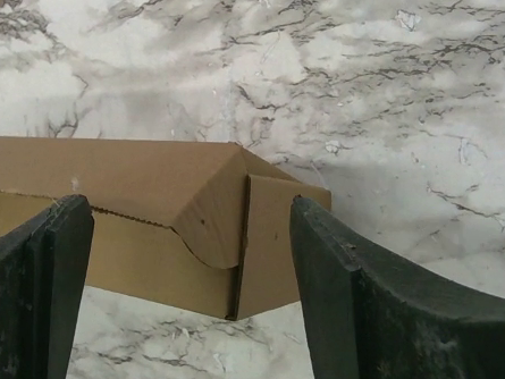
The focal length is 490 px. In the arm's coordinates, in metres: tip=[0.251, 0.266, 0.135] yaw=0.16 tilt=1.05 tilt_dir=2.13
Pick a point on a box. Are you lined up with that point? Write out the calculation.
Box: pixel (191, 200)
Where the gripper would land if lowered straight down: (197, 207)
Error right in the picture: about -0.002 m
Error up in the picture: about 0.002 m
Picture right, in the arm's axes = (cos(yaw), sin(yaw)) = (cos(0.16), sin(0.16)) = (0.987, 0.159)
Picture up, in the arm's axes = (-sin(yaw), cos(yaw)) = (-0.159, 0.987)
Move = error right * picture right + error up * picture up = -0.002 * (0.987, 0.159) + 0.002 * (-0.159, 0.987) = (-0.002, 0.002) m
Target = tip + move = (0.251, 0.266) + (-0.002, 0.002) = (0.249, 0.268) m
Distance to move = sqrt((-0.002)^2 + 0.002^2) = 0.003 m
Lined up (within 0.02 m)? 0.003 < 0.02, so yes
